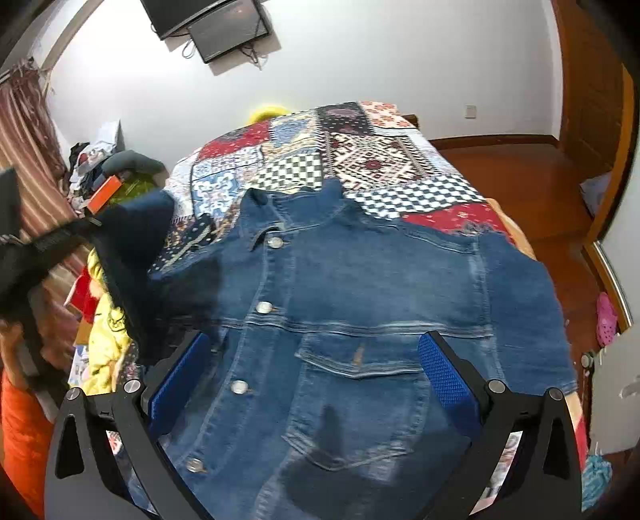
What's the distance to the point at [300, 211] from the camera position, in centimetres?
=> Looks like 37.1 cm.
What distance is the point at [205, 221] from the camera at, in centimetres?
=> It's 56.6 cm away.
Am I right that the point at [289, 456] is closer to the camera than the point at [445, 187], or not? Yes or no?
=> yes
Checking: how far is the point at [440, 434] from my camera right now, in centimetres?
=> It's 13.9 cm away.
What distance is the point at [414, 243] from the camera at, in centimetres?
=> Roughly 29.8 cm from the viewpoint.
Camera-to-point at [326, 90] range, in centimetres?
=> I'd estimate 114.2 cm.
